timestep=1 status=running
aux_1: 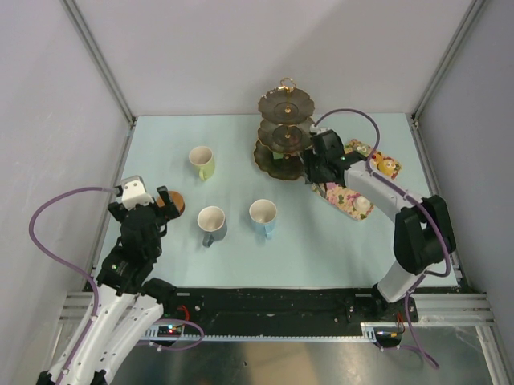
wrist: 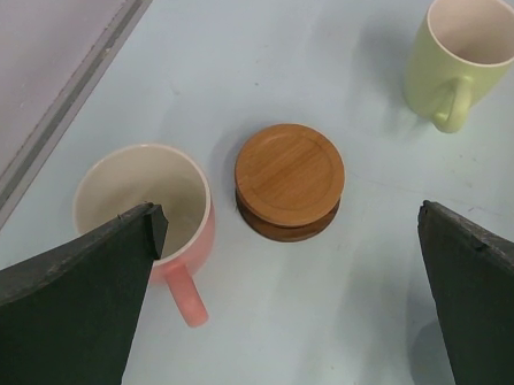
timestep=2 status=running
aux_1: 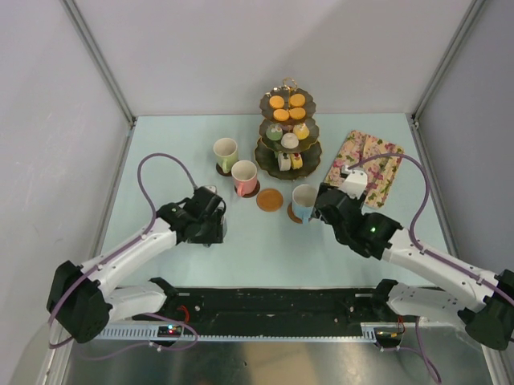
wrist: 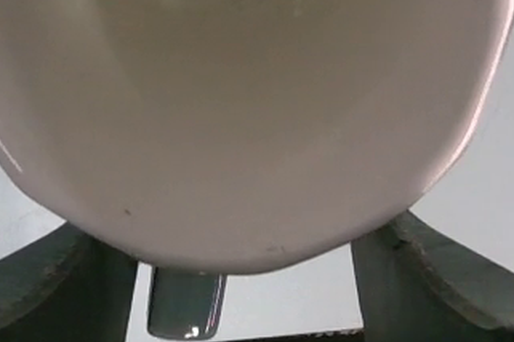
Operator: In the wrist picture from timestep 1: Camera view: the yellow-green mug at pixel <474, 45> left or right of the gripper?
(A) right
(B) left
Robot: A
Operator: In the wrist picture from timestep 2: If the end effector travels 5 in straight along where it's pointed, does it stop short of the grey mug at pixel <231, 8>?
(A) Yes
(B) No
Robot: B
